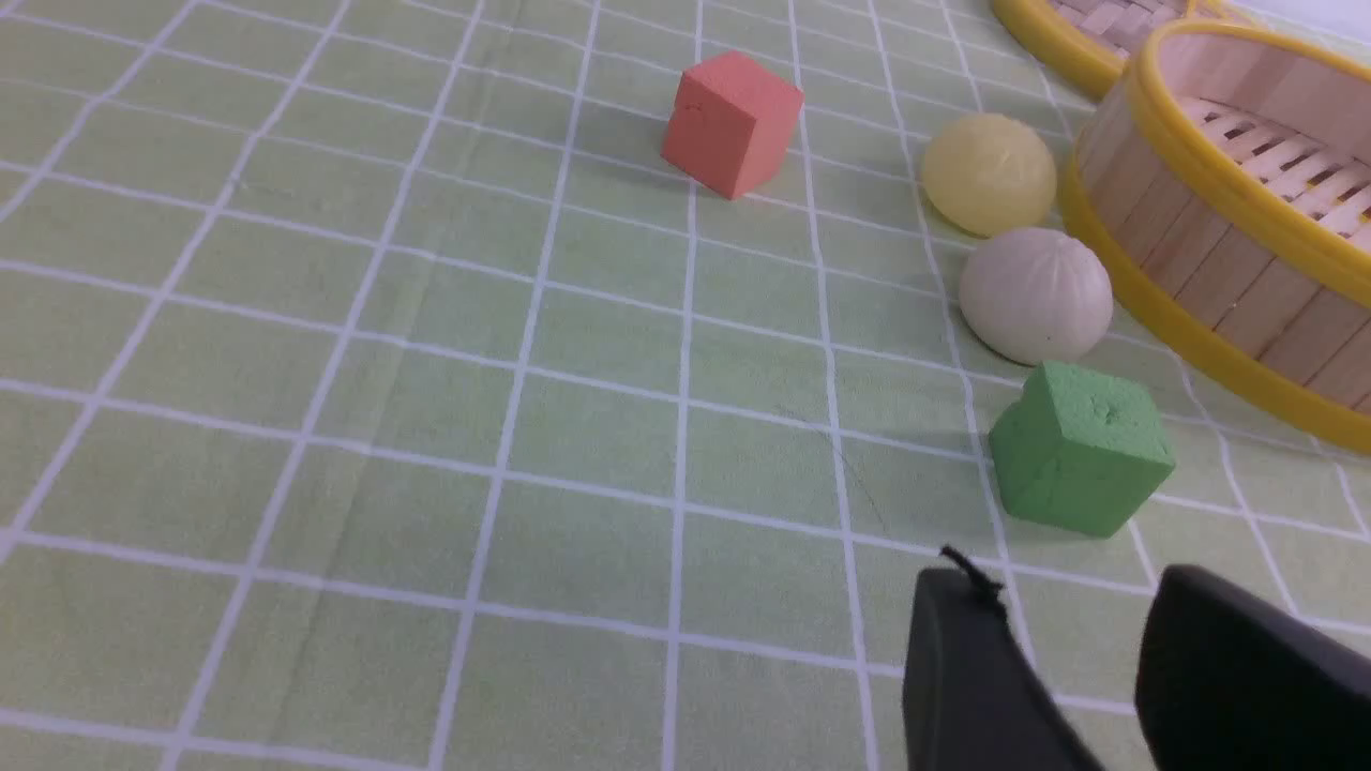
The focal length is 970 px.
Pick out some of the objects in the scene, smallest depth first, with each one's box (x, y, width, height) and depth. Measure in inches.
green block: [990, 362, 185, 176]; 10.6 in
white ball: [960, 228, 154, 137]; 13.0 in
red block: [662, 51, 141, 148]; 13.6 in
round wooden basket: [1060, 20, 311, 432]; 13.8 in
yellow ball: [921, 114, 136, 123]; 15.0 in

